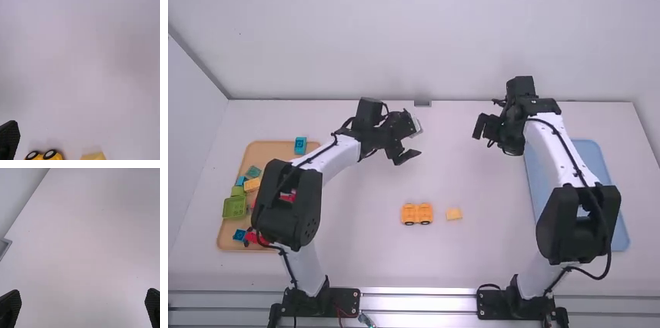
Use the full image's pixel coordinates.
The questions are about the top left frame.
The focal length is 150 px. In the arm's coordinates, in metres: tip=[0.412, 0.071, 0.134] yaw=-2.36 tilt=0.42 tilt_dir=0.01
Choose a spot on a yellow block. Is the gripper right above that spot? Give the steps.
Yellow block: pixel (93, 158)
Spot straight below the gripper: (121, 77)
Offset right in the picture ~ -0.048 m
Offset up in the picture ~ -0.156 m
Picture right, in the arm's axes = (cos(yaw), sin(yaw)) = (cos(-2.36), sin(-2.36)) = (-0.710, -0.704)
Picture up, in the arm's axes = (-sin(yaw), cos(yaw)) = (0.704, -0.710)
Move = offset right * picture right + offset up * picture up = -0.048 * (-0.710, -0.704) + (-0.156) * (0.704, -0.710) = (-0.076, 0.145) m
New position = tip + move = (0.412, 0.071) + (-0.076, 0.145) = (0.336, 0.216) m
Length of the move = sqrt((-0.076)**2 + 0.145**2) = 0.164 m
Lined up (within 0.02 m)? 0.164 >= 0.02, so no
